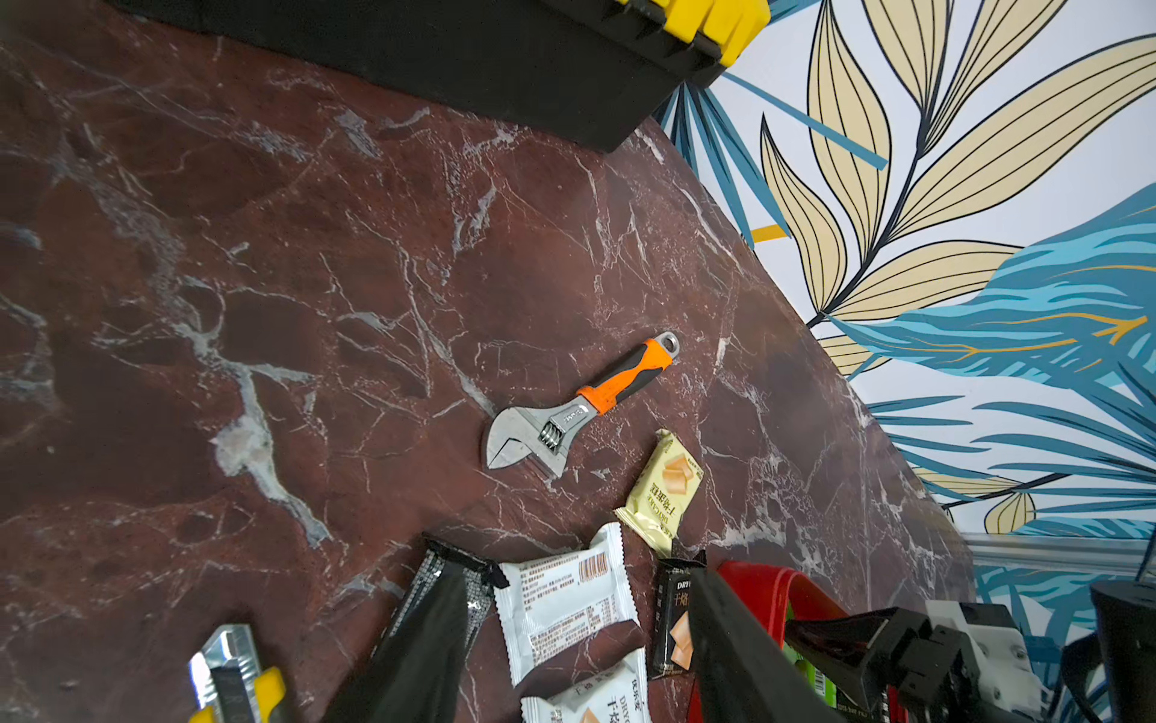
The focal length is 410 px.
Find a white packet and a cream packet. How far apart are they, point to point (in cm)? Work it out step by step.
White packet: at (568, 596), depth ≈ 24.0 cm
Cream packet: at (664, 490), depth ≈ 30.4 cm
Difference in the image plane ≈ 8.1 cm
Depth difference = 30.4 − 24.0 = 6.4 cm
Distance = √(difference in the image plane² + depth difference²) = √(8.1² + 6.4²) = 10.3 cm
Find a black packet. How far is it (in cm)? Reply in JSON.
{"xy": [672, 600], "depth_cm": 28.0}
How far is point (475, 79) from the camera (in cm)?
27.3
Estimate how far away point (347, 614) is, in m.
0.19
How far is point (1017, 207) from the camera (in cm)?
38.9
